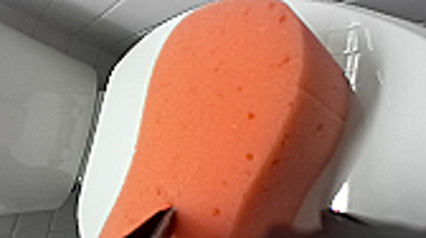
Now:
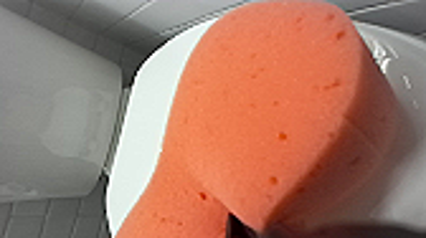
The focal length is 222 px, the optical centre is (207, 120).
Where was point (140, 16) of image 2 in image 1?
[113, 16]
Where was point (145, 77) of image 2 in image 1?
[121, 78]
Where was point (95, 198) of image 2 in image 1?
[67, 212]
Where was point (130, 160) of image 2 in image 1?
[106, 167]
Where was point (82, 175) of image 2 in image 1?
[54, 186]
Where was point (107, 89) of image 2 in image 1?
[81, 93]
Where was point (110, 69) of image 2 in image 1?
[84, 72]
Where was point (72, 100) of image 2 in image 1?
[41, 104]
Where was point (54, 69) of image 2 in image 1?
[20, 71]
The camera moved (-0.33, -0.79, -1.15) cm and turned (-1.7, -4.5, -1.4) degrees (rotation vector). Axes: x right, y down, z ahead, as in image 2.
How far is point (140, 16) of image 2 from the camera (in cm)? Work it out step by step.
In image 1: (113, 16)
Lens distortion: small
Without the rotation = (113, 16) rotated by (1.7, 4.5, 1.4) degrees = (134, 9)
Parallax in y = 9 - 16 = -7 px, too small to triangulate
Depth by eye: about 44.6 cm
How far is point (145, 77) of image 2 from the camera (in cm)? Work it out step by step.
In image 1: (121, 78)
Lens distortion: small
Without the rotation = (121, 78) rotated by (1.7, 4.5, 1.4) degrees = (141, 71)
Parallax in y = 71 - 77 = -6 px, too small to triangulate
Depth by eye: about 37.5 cm
